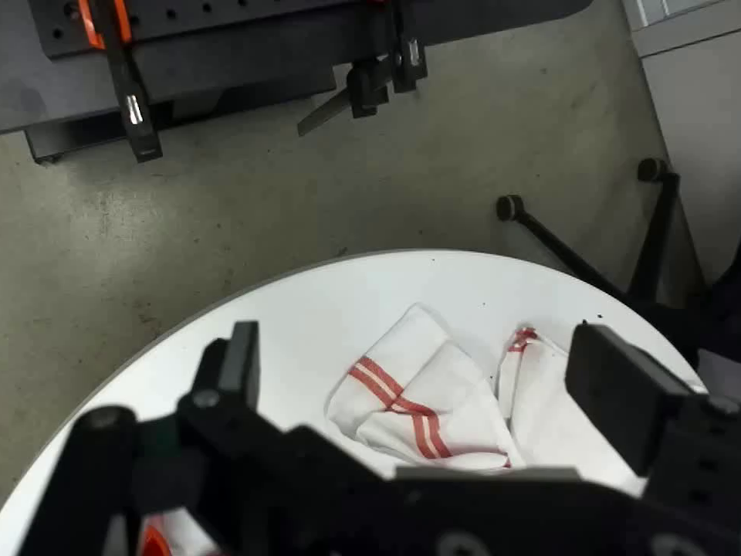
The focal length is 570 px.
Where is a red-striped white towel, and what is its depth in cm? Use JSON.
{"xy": [413, 402], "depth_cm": 52.9}
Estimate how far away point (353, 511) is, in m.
0.082
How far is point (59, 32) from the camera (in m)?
0.399
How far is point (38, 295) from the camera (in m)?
1.174
